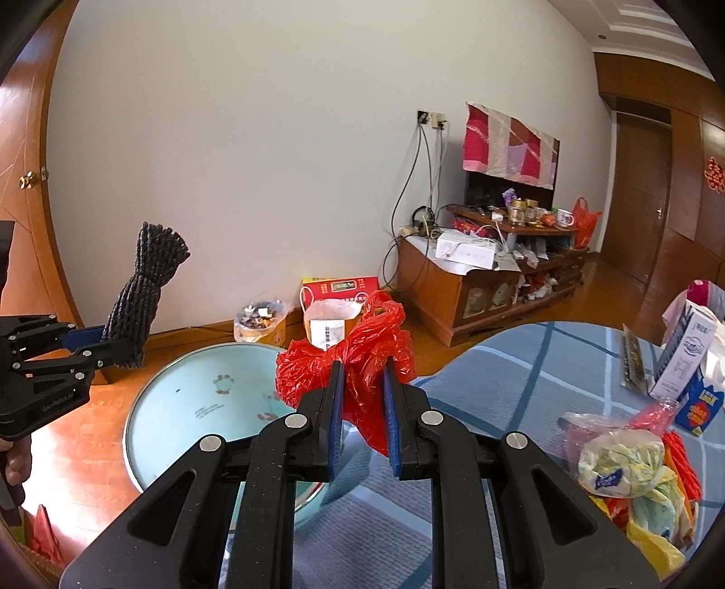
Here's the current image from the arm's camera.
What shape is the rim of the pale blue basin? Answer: The basin's rim is round.
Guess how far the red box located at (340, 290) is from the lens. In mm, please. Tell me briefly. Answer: About 1212 millimetres from the camera.
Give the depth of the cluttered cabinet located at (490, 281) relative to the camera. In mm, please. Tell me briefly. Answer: The camera is 1172 millimetres from the cluttered cabinet located at (490, 281).
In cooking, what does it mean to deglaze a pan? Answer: It means adding liquid to a hot pan to loosen the browned bits stuck to the bottom.
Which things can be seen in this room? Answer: There is a round pale basin, a crumpled red plastic bag, a blue checked cloth, a wooden cabinet, a television and some black gripper parts.
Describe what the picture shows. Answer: A black gripper holds a crumpled red plastic bag in a cluttered room, while another gripper at the left holds a dark bundle above a pale basin.
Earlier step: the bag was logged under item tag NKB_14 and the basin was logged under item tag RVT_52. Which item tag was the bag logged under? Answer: The bag was logged under item tag NKB_14.
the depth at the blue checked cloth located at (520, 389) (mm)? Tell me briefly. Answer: It's 237 millimetres away.
